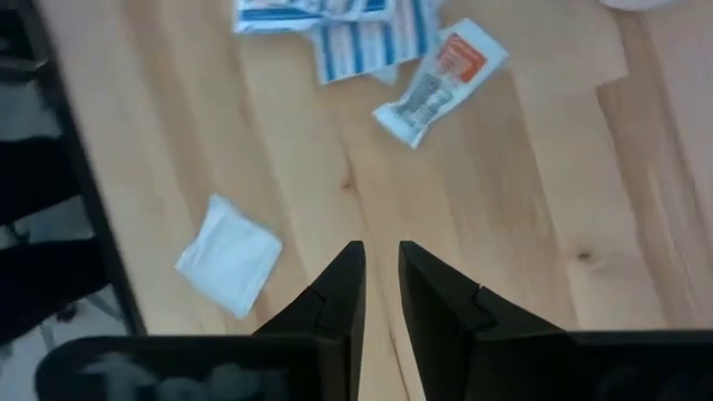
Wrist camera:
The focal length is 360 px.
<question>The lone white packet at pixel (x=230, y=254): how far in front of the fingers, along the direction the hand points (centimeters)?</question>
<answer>10.4 cm</answer>
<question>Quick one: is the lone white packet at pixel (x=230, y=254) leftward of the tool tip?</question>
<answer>yes</answer>
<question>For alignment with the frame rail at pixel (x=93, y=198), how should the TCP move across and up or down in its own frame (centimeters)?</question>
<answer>left: 20.0 cm and down: 3.6 cm</answer>
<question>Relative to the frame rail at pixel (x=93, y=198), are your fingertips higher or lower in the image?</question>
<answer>lower</answer>
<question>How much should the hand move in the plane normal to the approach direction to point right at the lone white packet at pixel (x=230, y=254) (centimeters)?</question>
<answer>left: 8.9 cm and down: 5.7 cm</answer>
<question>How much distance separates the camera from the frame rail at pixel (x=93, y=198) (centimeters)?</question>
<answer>25.9 cm</answer>
